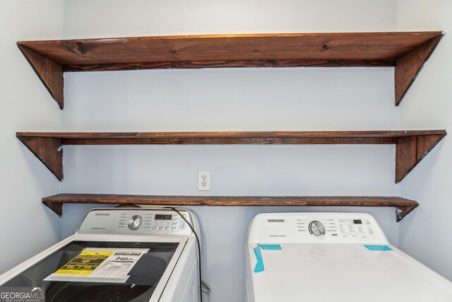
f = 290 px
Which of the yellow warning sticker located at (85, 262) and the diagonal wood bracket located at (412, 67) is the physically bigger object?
diagonal wood bracket
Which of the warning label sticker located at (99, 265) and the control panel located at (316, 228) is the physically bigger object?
control panel
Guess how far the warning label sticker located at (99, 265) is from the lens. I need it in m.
1.09
